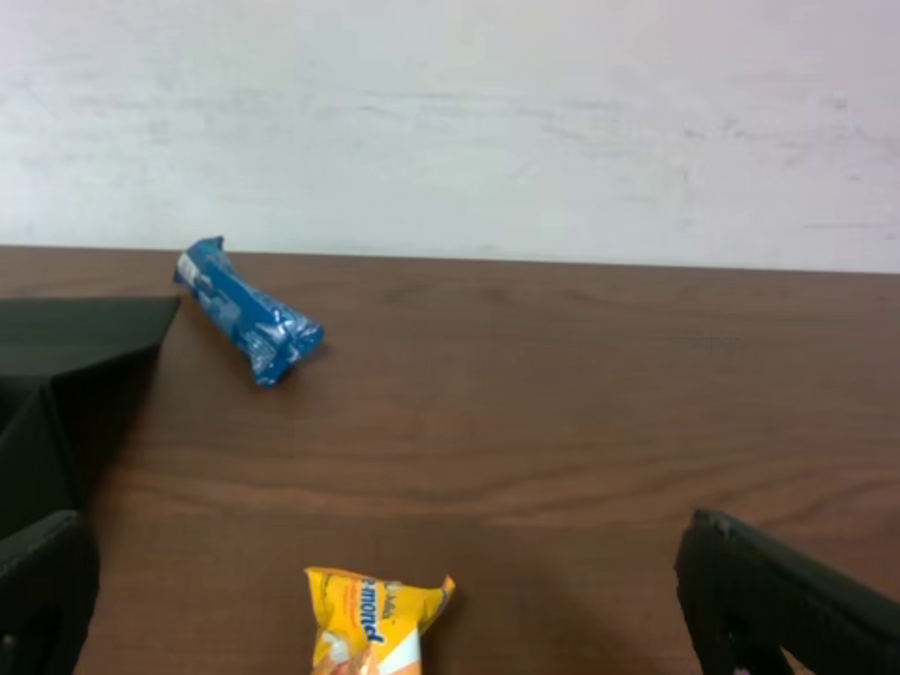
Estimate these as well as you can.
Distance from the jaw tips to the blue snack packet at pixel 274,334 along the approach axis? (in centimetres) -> About 31.2 cm.
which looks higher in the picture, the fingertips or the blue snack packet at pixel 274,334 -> The blue snack packet at pixel 274,334.
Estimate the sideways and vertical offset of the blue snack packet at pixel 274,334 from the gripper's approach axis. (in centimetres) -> Left by 7.4 cm; down by 10.4 cm.
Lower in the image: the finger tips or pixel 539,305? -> The finger tips.
